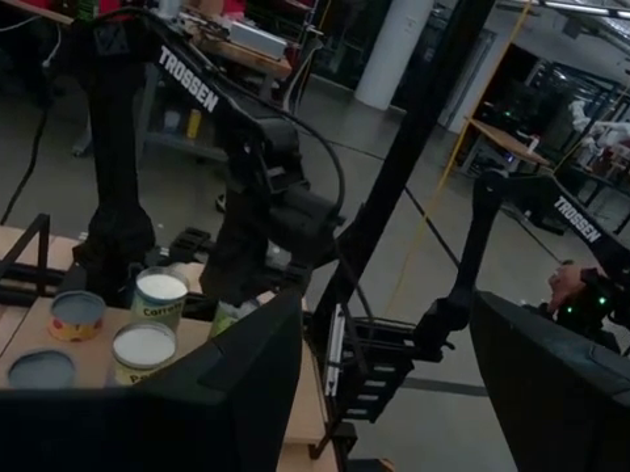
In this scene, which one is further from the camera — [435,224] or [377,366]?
[435,224]

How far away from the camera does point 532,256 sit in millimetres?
4315

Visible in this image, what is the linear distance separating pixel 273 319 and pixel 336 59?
5850mm

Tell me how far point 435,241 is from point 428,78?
326.1cm

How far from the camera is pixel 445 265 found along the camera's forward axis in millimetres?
3382

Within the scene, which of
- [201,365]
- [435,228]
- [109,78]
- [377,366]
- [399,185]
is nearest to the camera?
[201,365]

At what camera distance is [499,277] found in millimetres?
3584

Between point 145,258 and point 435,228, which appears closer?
point 145,258

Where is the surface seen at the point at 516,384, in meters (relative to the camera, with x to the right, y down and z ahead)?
(0.040, 0.029, 0.080)

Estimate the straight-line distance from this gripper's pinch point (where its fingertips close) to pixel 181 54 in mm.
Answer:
463

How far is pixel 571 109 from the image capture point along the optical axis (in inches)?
176.86

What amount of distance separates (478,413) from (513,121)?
151.14 inches

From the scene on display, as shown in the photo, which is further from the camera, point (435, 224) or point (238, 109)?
point (435, 224)

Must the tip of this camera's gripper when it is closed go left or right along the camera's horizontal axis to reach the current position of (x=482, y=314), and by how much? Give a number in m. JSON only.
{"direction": "right", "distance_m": 0.018}

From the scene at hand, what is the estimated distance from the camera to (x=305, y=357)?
697mm

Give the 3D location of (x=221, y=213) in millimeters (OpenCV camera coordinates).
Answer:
(-595, -147, 2802)

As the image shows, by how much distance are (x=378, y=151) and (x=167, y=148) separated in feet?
7.581

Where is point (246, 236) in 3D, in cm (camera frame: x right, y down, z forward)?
(-7.9, 0.1, 50.6)

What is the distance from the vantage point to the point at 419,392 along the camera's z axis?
6.652 ft

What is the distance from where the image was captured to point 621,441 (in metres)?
0.052

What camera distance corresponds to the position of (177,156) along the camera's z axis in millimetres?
3245

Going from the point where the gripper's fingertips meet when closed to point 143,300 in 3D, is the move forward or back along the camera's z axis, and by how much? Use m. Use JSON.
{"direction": "forward", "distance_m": 0.454}

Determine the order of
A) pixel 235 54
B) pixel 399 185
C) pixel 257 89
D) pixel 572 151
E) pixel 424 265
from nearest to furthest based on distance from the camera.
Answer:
1. pixel 399 185
2. pixel 235 54
3. pixel 257 89
4. pixel 424 265
5. pixel 572 151

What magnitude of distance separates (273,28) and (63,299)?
10.108ft

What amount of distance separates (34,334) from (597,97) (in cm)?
551.5

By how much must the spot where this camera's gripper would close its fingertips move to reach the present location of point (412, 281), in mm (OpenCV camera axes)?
(679, 303, 2872)

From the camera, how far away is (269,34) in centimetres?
236.1
